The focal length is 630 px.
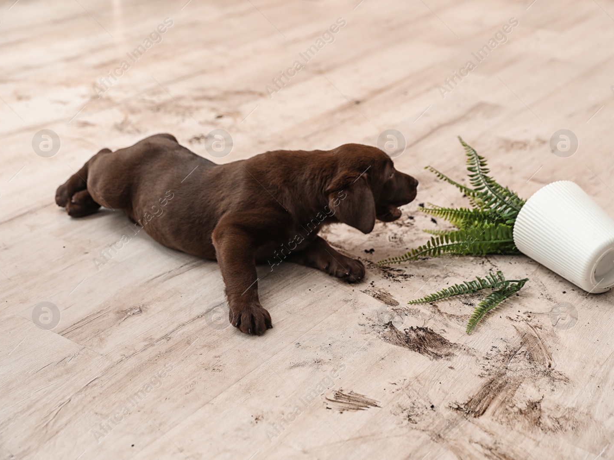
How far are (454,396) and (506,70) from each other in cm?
399

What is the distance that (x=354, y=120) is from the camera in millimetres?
4602

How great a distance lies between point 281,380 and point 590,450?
41.4 inches

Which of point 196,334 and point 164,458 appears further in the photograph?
point 196,334

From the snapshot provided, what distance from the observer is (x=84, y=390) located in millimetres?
2277

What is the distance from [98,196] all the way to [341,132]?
1.80m

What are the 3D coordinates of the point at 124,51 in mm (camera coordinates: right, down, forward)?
(-1734, -1697, 6027)

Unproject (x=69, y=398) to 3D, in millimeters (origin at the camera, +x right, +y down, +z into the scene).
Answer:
(-838, 597, 2240)

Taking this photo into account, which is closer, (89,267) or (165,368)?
(165,368)

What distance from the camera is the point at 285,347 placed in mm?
2492

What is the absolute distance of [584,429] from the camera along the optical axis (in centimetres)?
211

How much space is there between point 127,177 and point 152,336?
95 cm

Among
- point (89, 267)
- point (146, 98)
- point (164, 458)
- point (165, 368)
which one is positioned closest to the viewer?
point (164, 458)

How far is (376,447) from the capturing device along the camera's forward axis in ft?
6.69

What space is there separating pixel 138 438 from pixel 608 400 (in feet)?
5.30

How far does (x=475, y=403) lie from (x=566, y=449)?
0.32 m

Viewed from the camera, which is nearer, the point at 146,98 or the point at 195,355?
the point at 195,355

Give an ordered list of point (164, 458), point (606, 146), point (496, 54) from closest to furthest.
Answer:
point (164, 458), point (606, 146), point (496, 54)

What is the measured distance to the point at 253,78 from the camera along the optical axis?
539cm

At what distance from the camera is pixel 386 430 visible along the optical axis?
2.10 meters

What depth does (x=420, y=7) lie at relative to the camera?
7.48 meters

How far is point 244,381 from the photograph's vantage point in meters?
2.32

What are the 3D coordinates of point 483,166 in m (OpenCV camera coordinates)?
(0.90, -0.33, 3.25)
